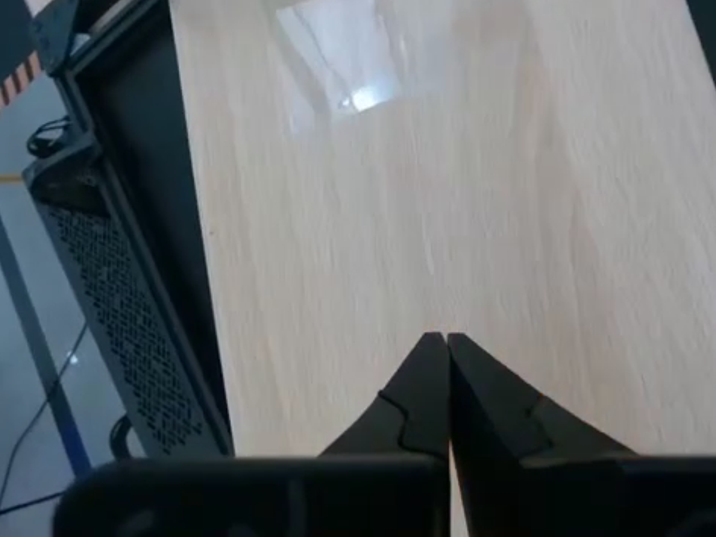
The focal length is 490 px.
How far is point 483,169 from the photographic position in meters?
0.170

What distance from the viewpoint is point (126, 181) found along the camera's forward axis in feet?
1.391

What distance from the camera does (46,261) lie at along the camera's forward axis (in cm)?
167.7

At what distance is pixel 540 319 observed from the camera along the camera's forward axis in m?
0.157

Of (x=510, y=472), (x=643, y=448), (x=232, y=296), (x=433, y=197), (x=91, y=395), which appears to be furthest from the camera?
(x=91, y=395)

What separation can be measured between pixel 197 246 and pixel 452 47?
0.277 metres

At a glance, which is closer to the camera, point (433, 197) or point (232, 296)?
point (433, 197)

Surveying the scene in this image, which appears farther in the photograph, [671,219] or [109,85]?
[109,85]

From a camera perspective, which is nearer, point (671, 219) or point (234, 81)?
point (671, 219)

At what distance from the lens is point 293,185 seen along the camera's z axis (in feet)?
0.650

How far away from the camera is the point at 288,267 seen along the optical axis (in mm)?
195

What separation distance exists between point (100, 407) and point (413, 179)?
1.618m

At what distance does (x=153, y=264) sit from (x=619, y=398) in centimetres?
34.2

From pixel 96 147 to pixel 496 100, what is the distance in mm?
354

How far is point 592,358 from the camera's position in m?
0.150

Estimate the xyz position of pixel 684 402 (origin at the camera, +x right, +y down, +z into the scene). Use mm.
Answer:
(98, 40, 138)

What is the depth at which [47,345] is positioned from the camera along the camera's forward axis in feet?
5.391

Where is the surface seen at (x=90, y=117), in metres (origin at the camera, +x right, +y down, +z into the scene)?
(-0.220, -0.125, 0.426)

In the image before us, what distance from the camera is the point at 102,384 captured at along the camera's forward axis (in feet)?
5.009

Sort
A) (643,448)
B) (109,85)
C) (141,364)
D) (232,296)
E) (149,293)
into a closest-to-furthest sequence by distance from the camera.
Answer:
1. (643,448)
2. (232,296)
3. (149,293)
4. (109,85)
5. (141,364)

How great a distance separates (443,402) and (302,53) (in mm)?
173

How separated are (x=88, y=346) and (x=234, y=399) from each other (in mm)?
1579

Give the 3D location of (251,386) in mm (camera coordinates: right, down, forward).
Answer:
(-41, 46, 195)
